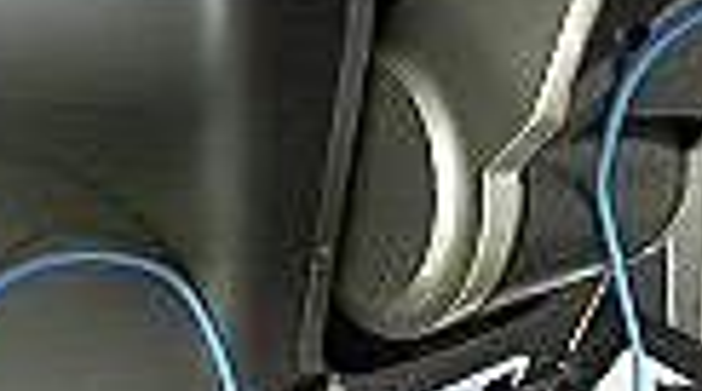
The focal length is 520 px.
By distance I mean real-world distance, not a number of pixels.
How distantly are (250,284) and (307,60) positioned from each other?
98mm

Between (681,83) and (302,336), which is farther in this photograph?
(302,336)

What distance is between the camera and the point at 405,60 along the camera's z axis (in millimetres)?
189

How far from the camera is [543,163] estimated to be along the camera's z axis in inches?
7.21

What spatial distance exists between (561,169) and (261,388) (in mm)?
164

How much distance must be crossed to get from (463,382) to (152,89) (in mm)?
256

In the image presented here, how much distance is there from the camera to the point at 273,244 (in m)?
0.22

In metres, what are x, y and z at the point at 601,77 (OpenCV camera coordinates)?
(0.075, -0.035, 0.149)

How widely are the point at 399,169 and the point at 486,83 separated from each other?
45 mm

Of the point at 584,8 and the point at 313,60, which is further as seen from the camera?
the point at 313,60

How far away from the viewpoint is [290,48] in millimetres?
199

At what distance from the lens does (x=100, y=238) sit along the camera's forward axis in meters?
0.20

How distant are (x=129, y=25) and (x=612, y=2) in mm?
158

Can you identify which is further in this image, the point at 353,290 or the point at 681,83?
the point at 353,290

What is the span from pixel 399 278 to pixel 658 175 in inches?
5.36

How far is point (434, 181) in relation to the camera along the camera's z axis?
6.95 inches

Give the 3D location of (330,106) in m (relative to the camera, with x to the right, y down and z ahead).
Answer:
(-0.007, -0.034, 0.196)

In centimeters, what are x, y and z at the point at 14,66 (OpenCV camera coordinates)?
(-10.6, -4.1, 17.1)

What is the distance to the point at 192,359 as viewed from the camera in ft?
0.76

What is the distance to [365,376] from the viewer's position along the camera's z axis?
0.870 feet

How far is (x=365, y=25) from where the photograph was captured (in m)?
0.19
